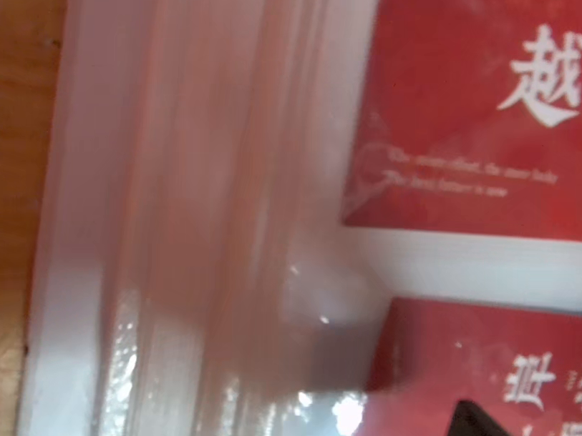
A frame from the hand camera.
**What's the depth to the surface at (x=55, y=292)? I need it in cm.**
9.4 cm

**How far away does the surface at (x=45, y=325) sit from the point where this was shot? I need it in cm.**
9.5 cm

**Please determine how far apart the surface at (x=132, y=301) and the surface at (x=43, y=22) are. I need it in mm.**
56 mm

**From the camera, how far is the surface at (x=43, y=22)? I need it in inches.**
3.1 in

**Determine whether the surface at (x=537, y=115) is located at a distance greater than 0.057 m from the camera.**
yes

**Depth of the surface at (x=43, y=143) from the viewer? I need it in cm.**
8.5 cm

